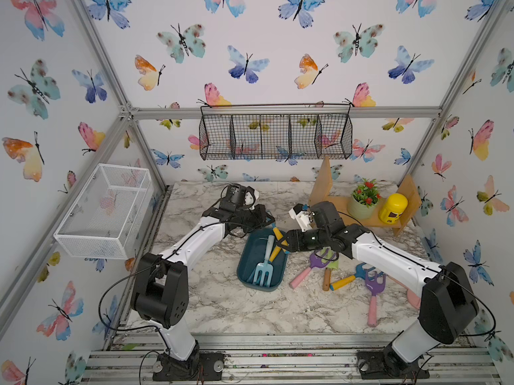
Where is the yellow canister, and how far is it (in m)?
(395, 204), 0.921 m
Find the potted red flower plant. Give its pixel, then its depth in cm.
(367, 188), 90.1 cm
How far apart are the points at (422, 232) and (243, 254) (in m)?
0.79
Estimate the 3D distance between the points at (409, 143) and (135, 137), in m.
1.14
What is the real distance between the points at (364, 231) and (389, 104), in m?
0.61
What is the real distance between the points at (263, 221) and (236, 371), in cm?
45.3
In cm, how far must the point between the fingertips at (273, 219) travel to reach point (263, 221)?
11.4
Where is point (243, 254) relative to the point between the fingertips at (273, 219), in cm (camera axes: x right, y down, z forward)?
-11.1, 12.9, 4.8
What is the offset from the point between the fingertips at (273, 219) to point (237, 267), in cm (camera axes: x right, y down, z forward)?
-12.7, 17.2, 1.5
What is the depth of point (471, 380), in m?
0.74
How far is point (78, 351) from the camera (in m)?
0.70
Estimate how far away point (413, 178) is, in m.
1.18
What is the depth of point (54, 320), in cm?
65.9
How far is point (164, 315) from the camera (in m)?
0.47
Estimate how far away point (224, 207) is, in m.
0.71
